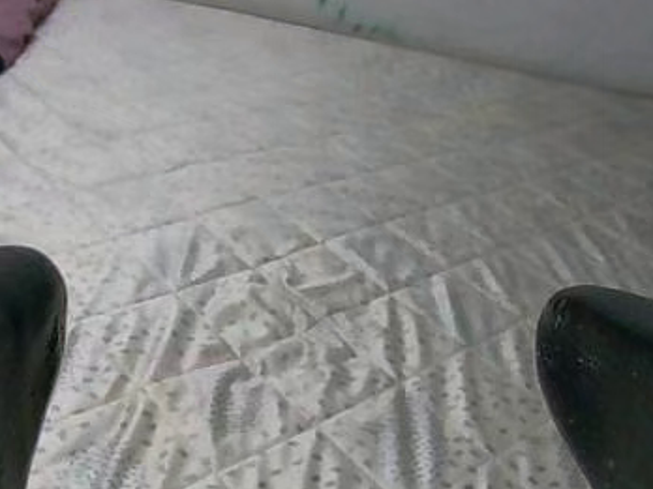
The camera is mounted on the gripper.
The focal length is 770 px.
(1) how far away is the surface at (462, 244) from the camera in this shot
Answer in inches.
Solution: 33.5
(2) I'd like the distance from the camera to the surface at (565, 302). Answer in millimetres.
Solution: 99
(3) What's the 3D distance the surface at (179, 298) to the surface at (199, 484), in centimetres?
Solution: 20.0
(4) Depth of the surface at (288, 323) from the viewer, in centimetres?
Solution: 67.2
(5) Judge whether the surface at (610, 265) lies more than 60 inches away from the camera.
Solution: No
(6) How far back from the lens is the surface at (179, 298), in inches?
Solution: 26.2
